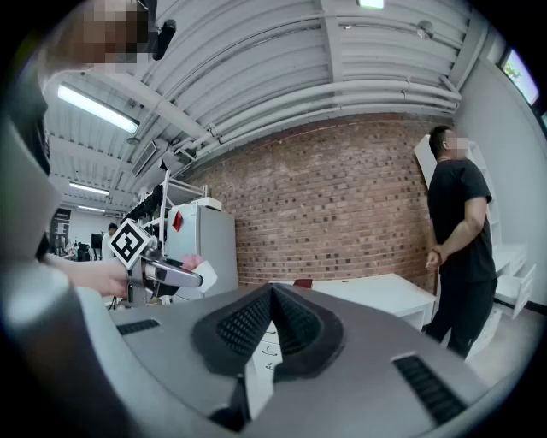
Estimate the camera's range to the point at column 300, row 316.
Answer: 6.9cm
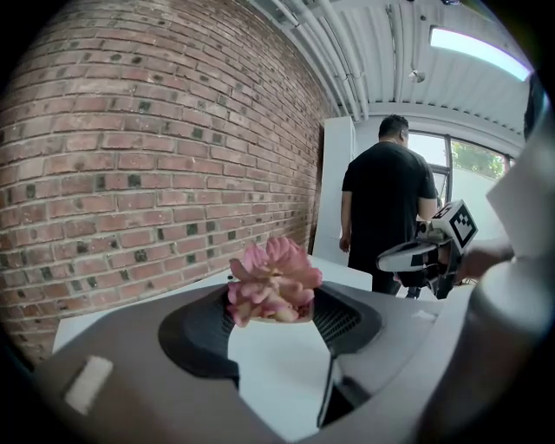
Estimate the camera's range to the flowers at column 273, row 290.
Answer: 7.5cm
